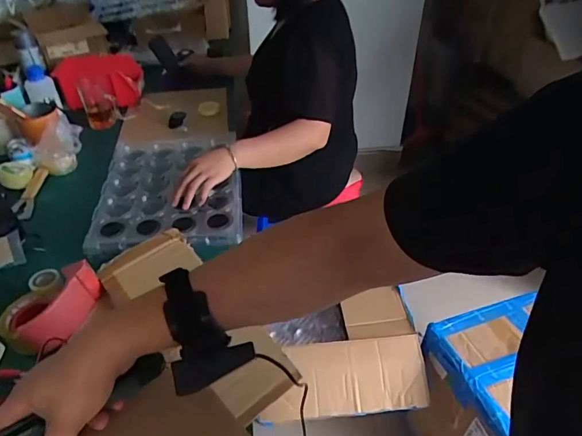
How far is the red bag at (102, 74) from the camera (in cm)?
134.5
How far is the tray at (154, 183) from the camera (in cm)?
102.0
